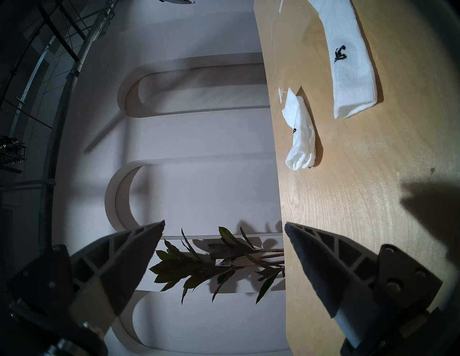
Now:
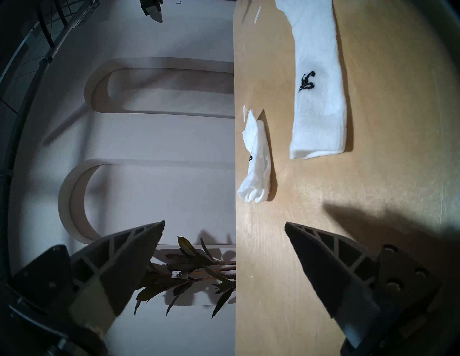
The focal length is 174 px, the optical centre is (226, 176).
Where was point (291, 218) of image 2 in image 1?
[340, 176]
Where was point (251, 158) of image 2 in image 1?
[295, 130]
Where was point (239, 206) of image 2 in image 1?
[282, 182]
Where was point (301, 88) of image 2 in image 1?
[336, 59]
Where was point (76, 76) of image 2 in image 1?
[107, 87]
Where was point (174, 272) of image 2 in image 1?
[217, 260]
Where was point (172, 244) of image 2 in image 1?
[213, 234]
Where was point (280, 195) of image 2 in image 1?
[326, 157]
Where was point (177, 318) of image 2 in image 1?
[221, 305]
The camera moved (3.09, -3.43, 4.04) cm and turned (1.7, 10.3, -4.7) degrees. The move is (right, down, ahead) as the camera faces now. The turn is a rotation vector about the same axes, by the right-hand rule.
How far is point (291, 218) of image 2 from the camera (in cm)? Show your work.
Same point in image 1: (340, 176)
Lens distortion: too large to triangulate
Estimated depth ≈ 19.5 cm
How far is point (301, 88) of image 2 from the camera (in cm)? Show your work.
Same point in image 1: (336, 59)
Lens distortion: too large to triangulate
Estimated depth ≈ 14.7 cm
